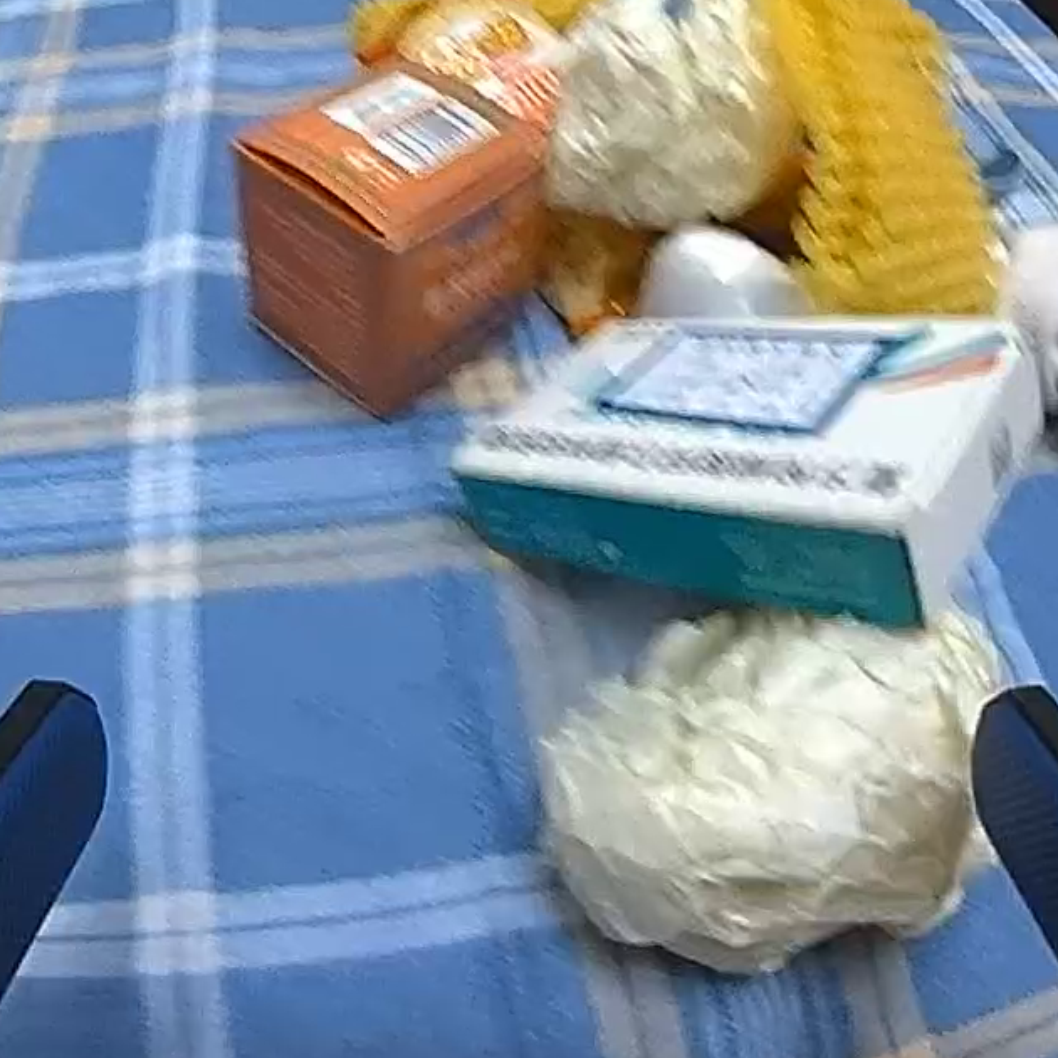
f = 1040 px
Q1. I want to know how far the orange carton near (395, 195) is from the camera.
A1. ~18 centimeters

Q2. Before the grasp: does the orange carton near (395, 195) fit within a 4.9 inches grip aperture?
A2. yes

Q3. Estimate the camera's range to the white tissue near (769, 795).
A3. ~12 centimeters

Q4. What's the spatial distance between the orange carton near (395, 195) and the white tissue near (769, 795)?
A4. ~11 centimeters

